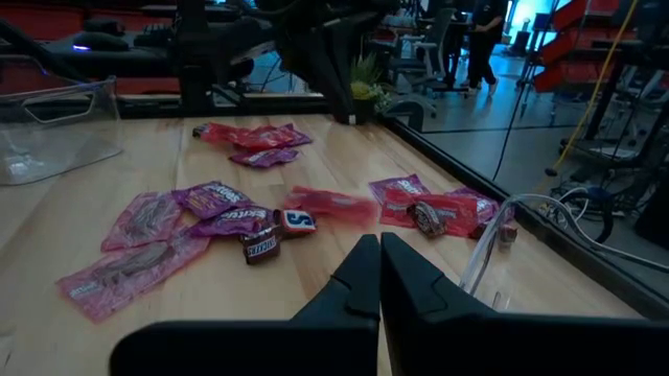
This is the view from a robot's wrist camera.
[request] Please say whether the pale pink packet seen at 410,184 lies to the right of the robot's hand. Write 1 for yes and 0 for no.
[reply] 1
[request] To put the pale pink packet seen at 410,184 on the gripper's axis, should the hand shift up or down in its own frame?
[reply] down
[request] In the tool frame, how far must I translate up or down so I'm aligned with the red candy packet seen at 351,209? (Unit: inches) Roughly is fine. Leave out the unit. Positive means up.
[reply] -4
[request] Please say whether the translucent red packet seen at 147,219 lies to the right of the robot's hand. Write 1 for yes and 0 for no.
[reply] 0
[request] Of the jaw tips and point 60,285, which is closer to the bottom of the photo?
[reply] point 60,285
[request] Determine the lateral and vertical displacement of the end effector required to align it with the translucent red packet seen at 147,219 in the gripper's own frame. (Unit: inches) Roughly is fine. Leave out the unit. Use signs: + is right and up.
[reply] -8, -4
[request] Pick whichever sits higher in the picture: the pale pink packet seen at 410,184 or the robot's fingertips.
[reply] the pale pink packet seen at 410,184
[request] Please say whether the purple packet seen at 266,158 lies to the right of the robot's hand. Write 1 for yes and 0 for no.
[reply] 0
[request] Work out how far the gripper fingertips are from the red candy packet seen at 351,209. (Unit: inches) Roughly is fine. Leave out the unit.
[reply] 12
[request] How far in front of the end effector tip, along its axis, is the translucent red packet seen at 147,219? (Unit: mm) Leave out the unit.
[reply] 226
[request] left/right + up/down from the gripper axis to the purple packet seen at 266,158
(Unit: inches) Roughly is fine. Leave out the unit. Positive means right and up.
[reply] -5, -3
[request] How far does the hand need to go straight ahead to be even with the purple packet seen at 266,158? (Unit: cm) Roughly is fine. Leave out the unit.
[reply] 39
